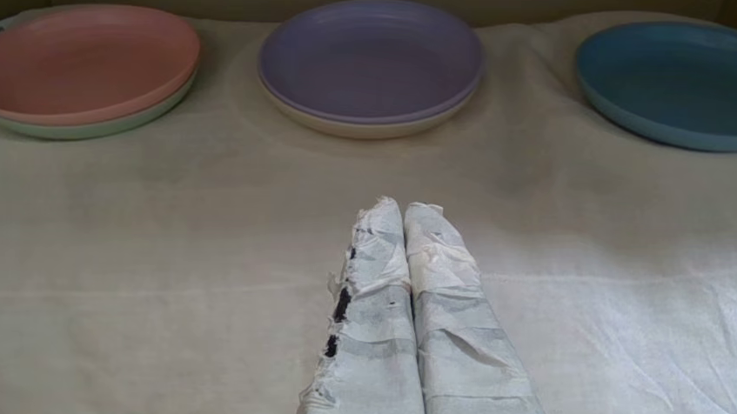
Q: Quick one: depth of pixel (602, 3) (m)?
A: 0.649 m.
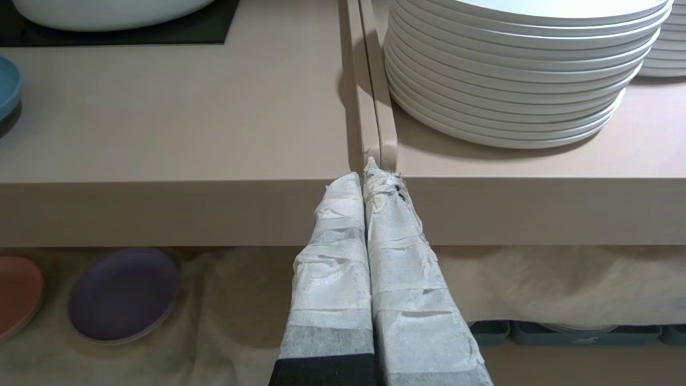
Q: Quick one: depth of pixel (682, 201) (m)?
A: 0.397 m.
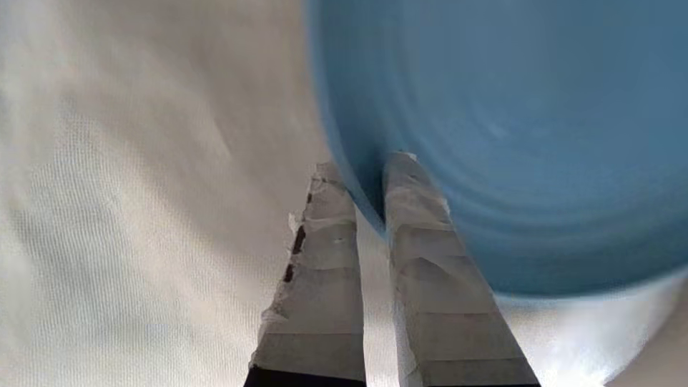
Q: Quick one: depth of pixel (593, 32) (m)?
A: 0.172 m.
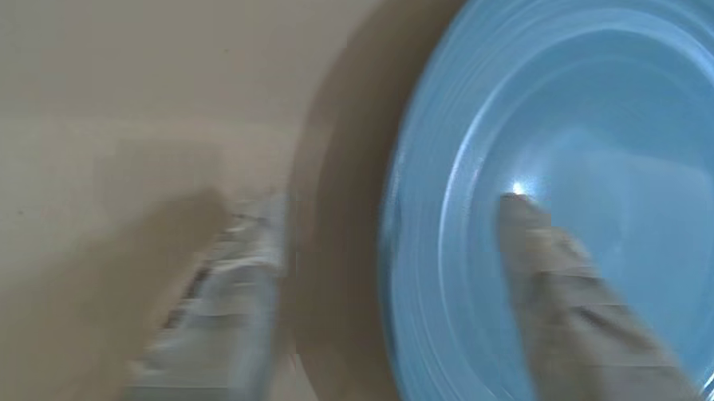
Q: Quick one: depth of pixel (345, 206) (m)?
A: 0.145 m.
